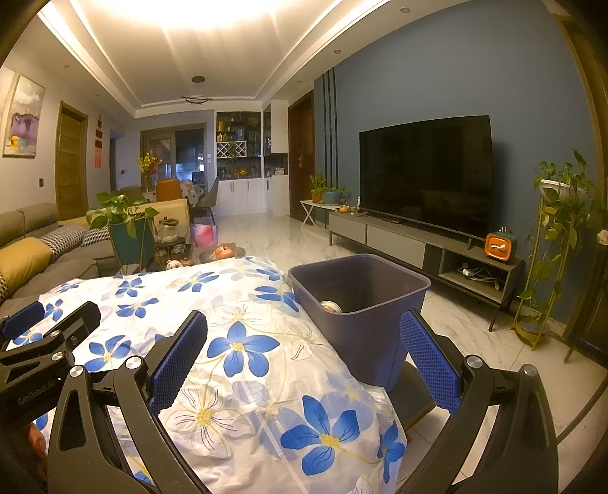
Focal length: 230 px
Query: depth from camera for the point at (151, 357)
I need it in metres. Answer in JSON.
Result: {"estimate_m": 0.07}
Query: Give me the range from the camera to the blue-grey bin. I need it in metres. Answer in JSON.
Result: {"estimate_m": 0.59}
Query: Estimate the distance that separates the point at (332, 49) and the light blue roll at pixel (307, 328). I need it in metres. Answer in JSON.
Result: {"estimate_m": null}
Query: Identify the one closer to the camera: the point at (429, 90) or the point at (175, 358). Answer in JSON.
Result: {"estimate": "point at (175, 358)"}
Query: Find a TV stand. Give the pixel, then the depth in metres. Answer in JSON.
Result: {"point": [426, 243], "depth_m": 1.46}
